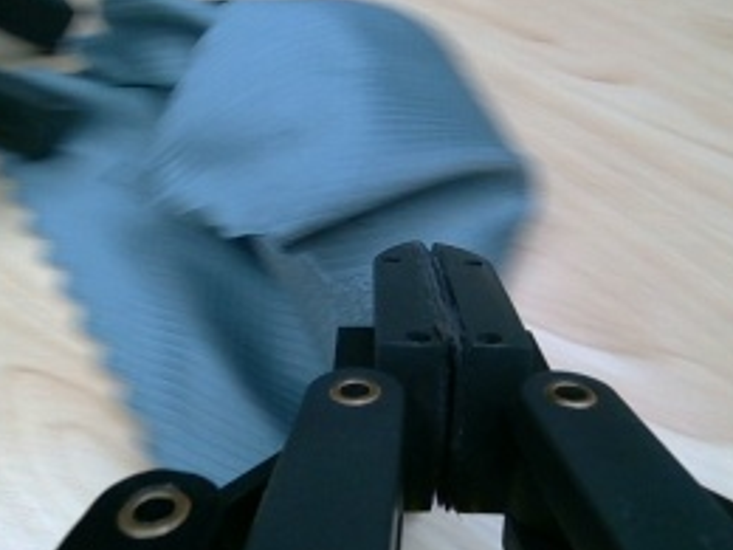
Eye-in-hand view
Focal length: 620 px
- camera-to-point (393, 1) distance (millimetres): 256
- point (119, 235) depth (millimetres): 180
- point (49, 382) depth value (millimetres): 158
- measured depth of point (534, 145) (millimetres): 215
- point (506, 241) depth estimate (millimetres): 189
